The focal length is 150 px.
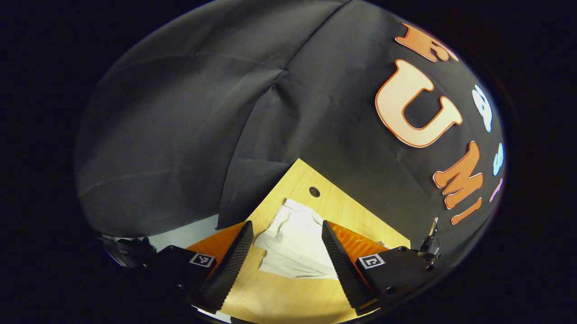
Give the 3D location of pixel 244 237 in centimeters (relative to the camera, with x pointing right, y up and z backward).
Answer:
(-3.9, -7.4, -10.9)

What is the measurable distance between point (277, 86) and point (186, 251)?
0.52 metres

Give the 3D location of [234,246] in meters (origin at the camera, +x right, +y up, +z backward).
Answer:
(-0.041, -0.071, -0.087)

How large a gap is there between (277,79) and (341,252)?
1.685ft

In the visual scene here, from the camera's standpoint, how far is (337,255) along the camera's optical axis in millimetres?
88

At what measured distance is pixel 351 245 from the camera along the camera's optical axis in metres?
0.09

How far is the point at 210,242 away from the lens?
0.287ft

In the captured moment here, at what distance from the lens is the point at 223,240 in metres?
0.09

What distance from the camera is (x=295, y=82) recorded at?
1.322 feet

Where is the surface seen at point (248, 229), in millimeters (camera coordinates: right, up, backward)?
(-39, -73, -125)

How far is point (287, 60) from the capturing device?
0.35 meters

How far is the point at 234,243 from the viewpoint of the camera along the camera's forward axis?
0.303ft

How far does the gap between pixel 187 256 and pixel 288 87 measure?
1.698ft

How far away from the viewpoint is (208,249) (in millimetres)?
77

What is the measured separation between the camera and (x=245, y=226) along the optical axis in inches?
4.92
